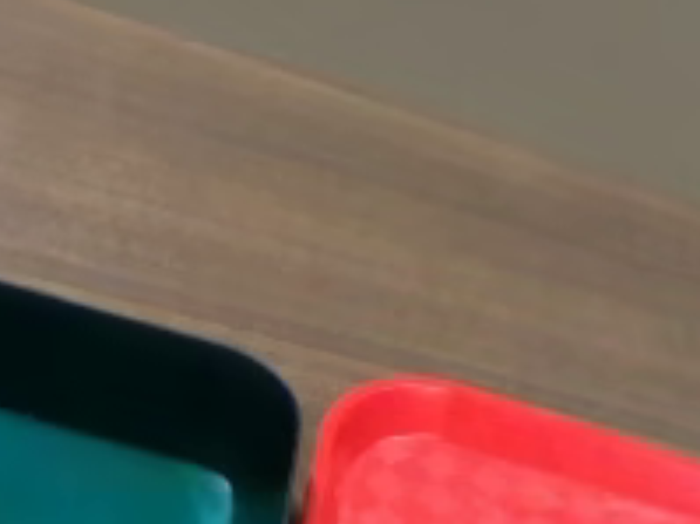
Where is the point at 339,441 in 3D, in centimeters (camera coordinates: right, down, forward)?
(-0.3, 5.5, 35.7)

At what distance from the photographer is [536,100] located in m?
0.615

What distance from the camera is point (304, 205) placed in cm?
49.9

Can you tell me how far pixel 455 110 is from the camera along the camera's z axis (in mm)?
622

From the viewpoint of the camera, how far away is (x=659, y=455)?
39.7cm

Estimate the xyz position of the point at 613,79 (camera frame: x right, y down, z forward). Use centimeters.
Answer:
(14.2, -9.8, 60.6)

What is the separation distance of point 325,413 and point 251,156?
0.554 ft

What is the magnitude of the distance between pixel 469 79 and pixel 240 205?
7.27 inches

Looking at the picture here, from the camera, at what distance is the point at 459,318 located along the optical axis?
46.3 centimetres

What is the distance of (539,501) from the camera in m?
0.382

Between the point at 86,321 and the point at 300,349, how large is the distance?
0.102 m

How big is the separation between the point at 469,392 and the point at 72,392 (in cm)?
13.3

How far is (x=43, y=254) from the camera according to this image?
41.2 cm

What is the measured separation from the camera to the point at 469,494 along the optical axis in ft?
1.222

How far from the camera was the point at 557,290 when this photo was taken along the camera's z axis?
507 millimetres

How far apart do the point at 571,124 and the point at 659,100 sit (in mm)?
49

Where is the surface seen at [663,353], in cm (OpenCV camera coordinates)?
(13.6, 4.0, 49.2)
